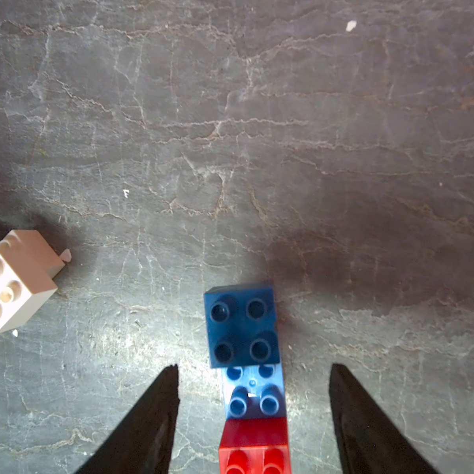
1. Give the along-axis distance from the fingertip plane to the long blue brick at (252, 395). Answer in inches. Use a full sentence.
The forward offset of the long blue brick at (252, 395) from the gripper's fingertips along the tool axis is 0.9 in.
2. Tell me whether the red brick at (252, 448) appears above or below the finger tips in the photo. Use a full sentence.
In the photo, the red brick at (252, 448) is below the finger tips.
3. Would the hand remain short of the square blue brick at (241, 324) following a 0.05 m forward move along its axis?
no
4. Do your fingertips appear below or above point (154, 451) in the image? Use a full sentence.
In the image, the fingertips are above point (154, 451).
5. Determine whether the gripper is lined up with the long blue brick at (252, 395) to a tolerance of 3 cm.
no
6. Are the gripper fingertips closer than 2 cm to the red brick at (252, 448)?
no
